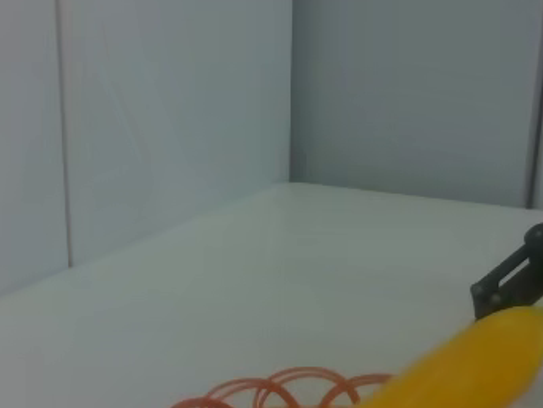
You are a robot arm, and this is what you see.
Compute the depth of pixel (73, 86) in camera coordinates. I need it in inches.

27.0

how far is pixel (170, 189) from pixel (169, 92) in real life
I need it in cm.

8.4

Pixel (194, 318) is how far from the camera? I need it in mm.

625

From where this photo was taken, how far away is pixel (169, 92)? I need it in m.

0.800

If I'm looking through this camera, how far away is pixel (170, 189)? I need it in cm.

82.6

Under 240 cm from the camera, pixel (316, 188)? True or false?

True

